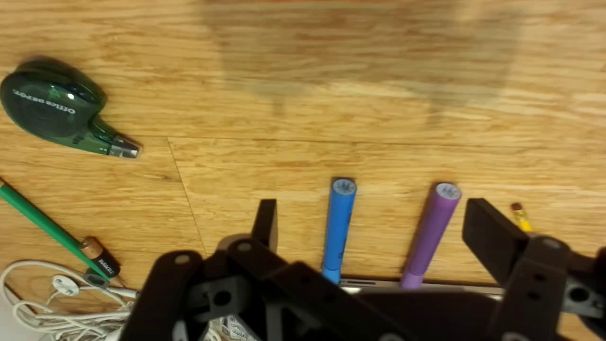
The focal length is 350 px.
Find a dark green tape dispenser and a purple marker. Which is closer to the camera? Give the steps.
Dark green tape dispenser: at (50, 104), depth ≈ 21.1 cm
Purple marker: at (432, 235), depth ≈ 25.9 cm
Comparison: 21.1 < 25.9
Answer: dark green tape dispenser
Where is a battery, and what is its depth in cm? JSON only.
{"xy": [100, 257], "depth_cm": 33.4}
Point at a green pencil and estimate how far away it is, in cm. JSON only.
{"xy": [42, 222], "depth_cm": 31.3}
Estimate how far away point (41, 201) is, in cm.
30.3
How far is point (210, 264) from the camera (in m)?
0.11
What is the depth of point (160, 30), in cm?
19.6
